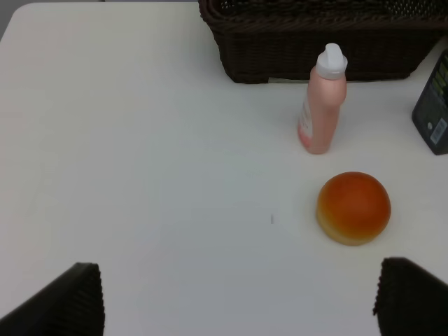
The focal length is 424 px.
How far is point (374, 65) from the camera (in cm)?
51.2
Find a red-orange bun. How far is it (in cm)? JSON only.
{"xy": [353, 207], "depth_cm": 38.6}
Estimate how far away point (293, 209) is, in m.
0.440
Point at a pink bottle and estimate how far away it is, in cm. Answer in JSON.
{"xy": [322, 105], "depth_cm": 42.1}
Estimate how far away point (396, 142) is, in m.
0.492
